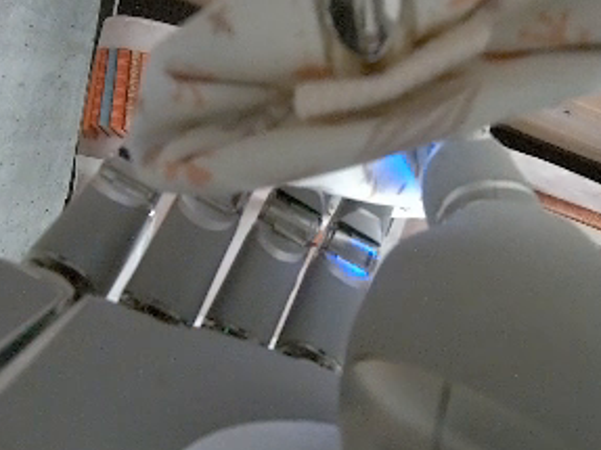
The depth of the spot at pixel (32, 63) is 73.5 centimetres.
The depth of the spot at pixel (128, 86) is 62.8 centimetres.
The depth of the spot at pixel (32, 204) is 87.7 centimetres.
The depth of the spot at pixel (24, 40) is 69.2 centimetres.
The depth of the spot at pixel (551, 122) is 50.5 centimetres.
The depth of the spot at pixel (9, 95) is 70.3 centimetres.
